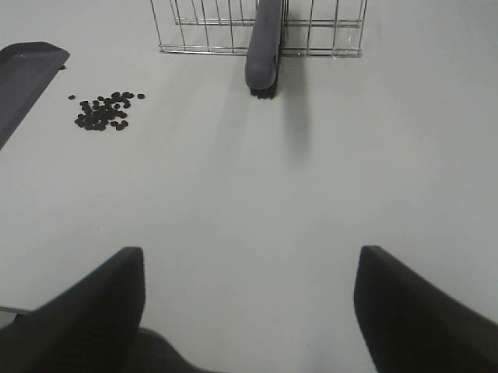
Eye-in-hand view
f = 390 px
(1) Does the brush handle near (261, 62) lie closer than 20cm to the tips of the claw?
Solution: no
